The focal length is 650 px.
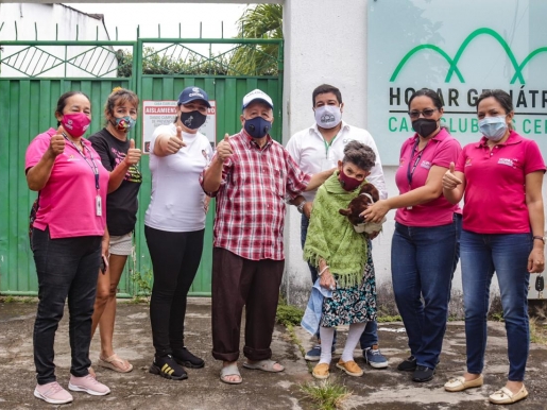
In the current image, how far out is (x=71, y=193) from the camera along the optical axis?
140 inches

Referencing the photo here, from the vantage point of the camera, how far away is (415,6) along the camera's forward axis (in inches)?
236

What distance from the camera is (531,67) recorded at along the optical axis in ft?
20.0

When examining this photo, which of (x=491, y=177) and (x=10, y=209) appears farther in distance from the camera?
(x=10, y=209)

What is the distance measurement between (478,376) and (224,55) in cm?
395

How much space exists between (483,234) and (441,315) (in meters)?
0.66

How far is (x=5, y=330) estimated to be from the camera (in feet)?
17.5

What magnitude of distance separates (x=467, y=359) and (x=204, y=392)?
1.62 metres

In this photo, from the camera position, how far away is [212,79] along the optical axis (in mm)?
6473

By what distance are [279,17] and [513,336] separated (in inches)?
279

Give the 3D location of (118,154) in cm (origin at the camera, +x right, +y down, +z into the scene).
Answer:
(-98, -32, 409)

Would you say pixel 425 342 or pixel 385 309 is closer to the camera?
pixel 425 342

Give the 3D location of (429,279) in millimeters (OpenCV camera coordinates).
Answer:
(1000, 480, 4137)

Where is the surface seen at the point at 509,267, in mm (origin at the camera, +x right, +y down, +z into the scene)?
(1355, 357, 3707)

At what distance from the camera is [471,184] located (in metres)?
3.87

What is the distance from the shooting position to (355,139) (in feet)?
14.6

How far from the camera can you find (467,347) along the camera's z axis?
3.95 m

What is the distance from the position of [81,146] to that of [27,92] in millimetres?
3187

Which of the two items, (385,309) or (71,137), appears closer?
(71,137)

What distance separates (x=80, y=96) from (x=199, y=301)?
128 inches

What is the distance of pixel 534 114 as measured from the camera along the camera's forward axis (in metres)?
6.10
